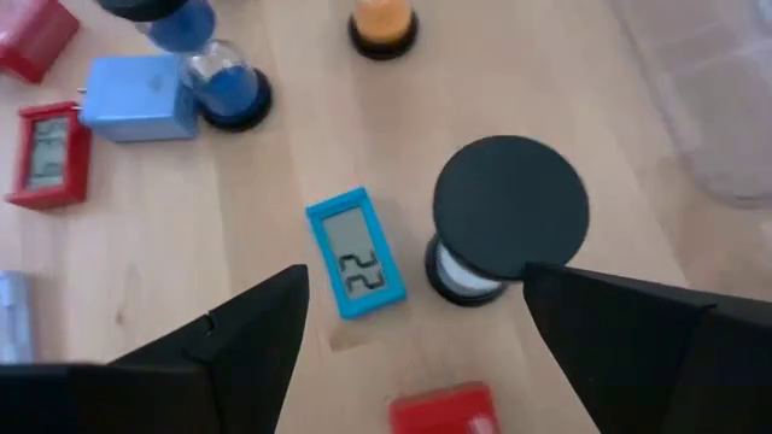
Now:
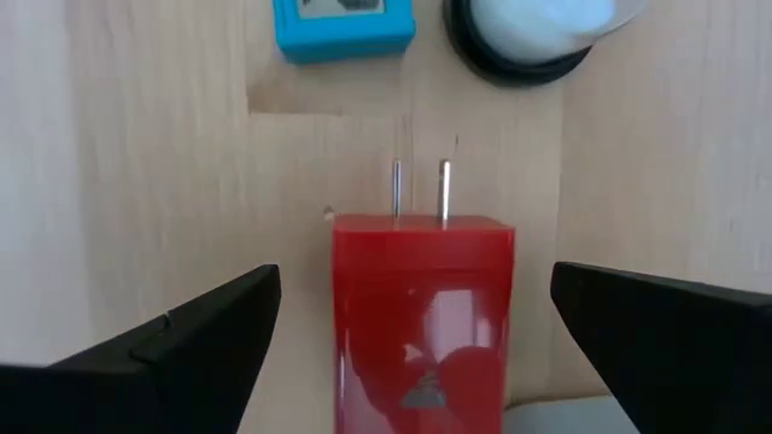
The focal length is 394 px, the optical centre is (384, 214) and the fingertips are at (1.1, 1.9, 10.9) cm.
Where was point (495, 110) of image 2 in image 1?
[468, 320]
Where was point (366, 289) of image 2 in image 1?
out of view
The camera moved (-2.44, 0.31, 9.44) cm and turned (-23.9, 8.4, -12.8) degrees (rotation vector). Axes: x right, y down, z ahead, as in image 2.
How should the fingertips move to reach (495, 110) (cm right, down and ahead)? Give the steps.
Same point in image 1: (468, 320)
Lens distortion: small
Without the rotation = (468, 320) rotated by (23.9, -8.4, 12.8) degrees = (401, 162)
Parallax in x = 401 - 495 = -94 px
Pixels from centre = 401 - 384 = 17 px
Depth = (focal length * move right - pixels from centre * move ahead) / parallax = (394 * (-2.44) - 17 * 9.44) / (-94) = (-961.36 - 160.48) / (-94) = -1121.84 / (-94) = 11.9 cm
Right of the camera = (x - centre x) * depth / focal length = (495 - 384) * 11.9 / 394 = 3.4 cm
Down from the camera = (y - centre y) * depth / focal length = (110 - 214) * 11.9 / 394 = -3.1 cm
Offset = (right, down, depth) - fingertips = (3.4, -3.1, 11.9) - (1.1, 1.9, 10.9) = (2.3, -5.0, 1.0) cm
Between the fingers? no
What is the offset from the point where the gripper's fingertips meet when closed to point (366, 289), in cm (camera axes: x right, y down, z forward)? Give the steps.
Same point in image 1: out of view, so can't triangulate
Depth ~ 9.3 cm
Right of the camera = (x - centre x) * depth / focal length = (366 - 384) * 9.3 / 394 = -0.4 cm
Down from the camera = (y - centre y) * depth / focal length = (289 - 214) * 9.3 / 394 = 1.8 cm
Offset = (right, down, depth) - fingertips = (-0.4, 1.8, 9.3) - (1.1, 1.9, 10.9) = (-1.5, -0.1, -1.6) cm
Between the fingers? yes
